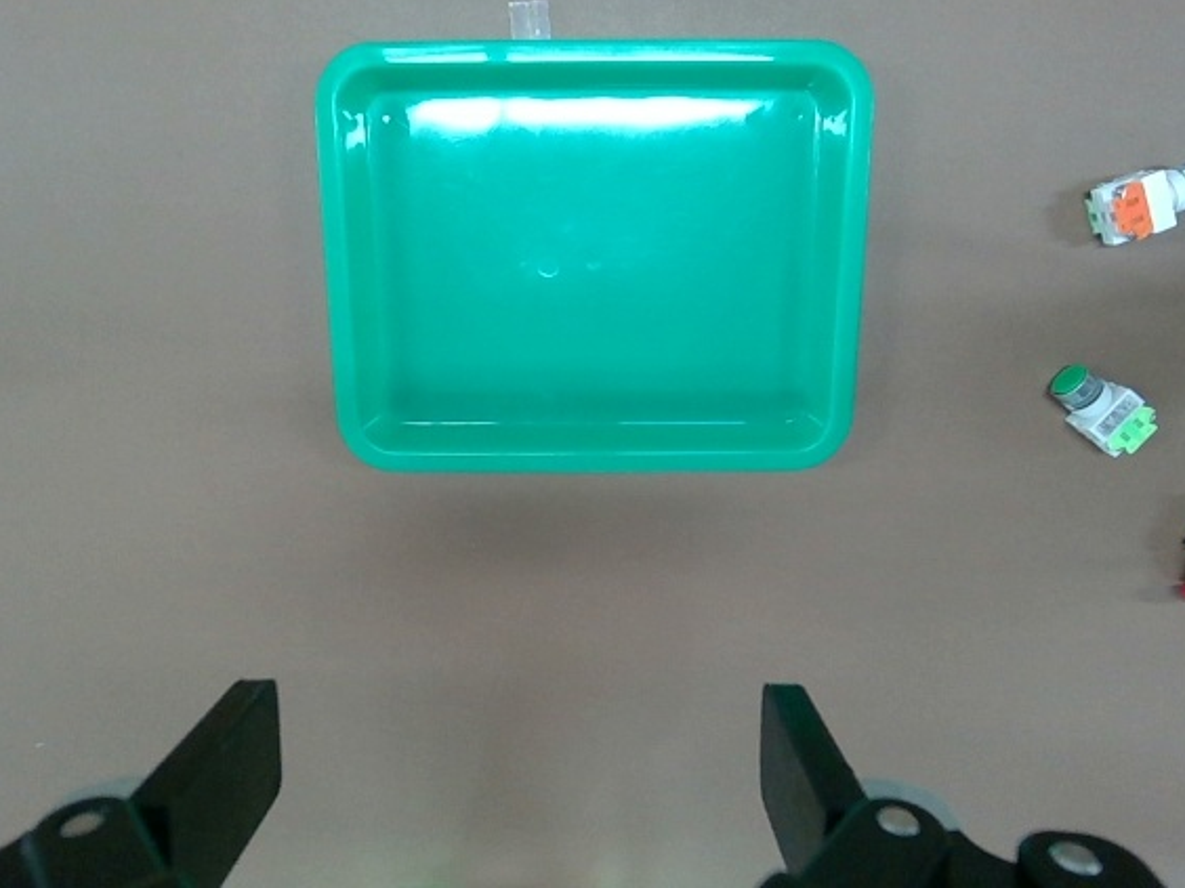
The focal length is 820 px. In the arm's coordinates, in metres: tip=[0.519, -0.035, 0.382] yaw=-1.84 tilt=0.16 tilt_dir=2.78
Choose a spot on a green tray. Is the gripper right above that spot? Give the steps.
Green tray: pixel (597, 242)
Where the gripper would land: (566, 342)
Offset right in the picture ≈ 0.022 m
Offset up in the picture ≈ 0.065 m
Picture right, in the arm's axes = (cos(yaw), sin(yaw)) = (cos(-1.84), sin(-1.84)) = (-0.266, -0.964)
Picture up, in the arm's axes = (-sin(yaw), cos(yaw)) = (0.964, -0.266)
Move = offset right × picture right + offset up × picture up = 0.022 × (-0.266, -0.964) + 0.065 × (0.964, -0.266) = (0.057, -0.038) m
New position = tip + move = (0.519, -0.035) + (0.057, -0.038) = (0.576, -0.073) m
Distance to move = √(0.057² + (-0.038)²) = 0.069 m
Lined up (within 0.02 m)? 0.069 ≥ 0.02, so no
